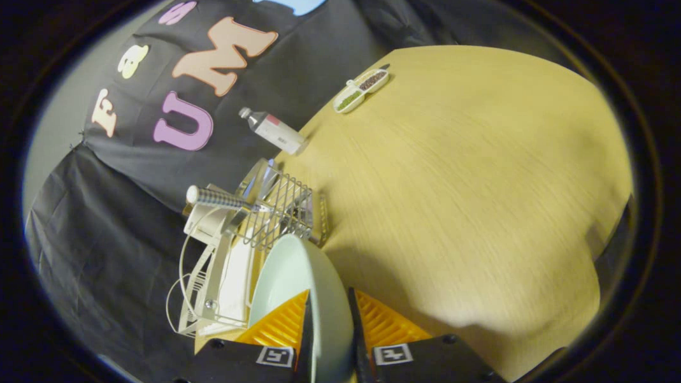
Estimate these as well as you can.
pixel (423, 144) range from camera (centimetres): 21.2
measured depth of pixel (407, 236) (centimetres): 16.3
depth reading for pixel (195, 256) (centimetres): 76.7
